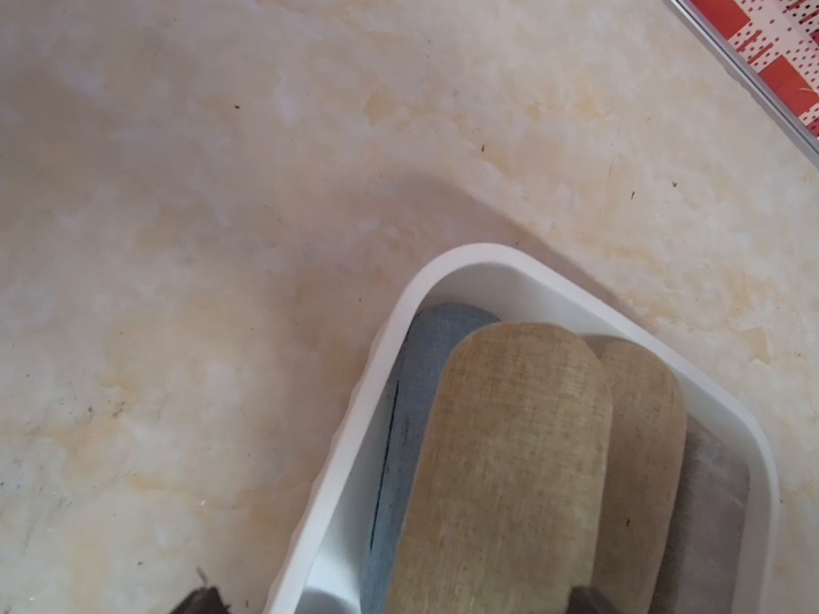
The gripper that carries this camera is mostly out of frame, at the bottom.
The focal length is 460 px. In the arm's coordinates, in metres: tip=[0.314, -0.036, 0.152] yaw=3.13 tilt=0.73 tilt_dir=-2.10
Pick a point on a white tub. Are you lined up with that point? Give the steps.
White tub: at (492, 277)
Where the gripper would land if lowered straight down: (307, 539)
Offset right in the picture ≈ 0.082 m
Offset up in the picture ≈ 0.097 m
Picture right, in the arm's axes = (cos(yaw), sin(yaw)) = (cos(3.13), sin(3.13)) = (-1.000, 0.012)
Picture up, in the arm's axes = (-sin(yaw), cos(yaw)) = (-0.012, -1.000)
Move = offset right · picture right + offset up · picture up = 0.082 · (-1.000, 0.012) + 0.097 · (-0.012, -1.000) = (-0.083, -0.096) m
Goal = tip + move = (0.314, -0.036) + (-0.083, -0.096) = (0.231, -0.132) m
Distance to move = √((-0.083)² + (-0.096)²) = 0.127 m
Lined up (within 0.02 m)? 0.127 ≥ 0.02, so no
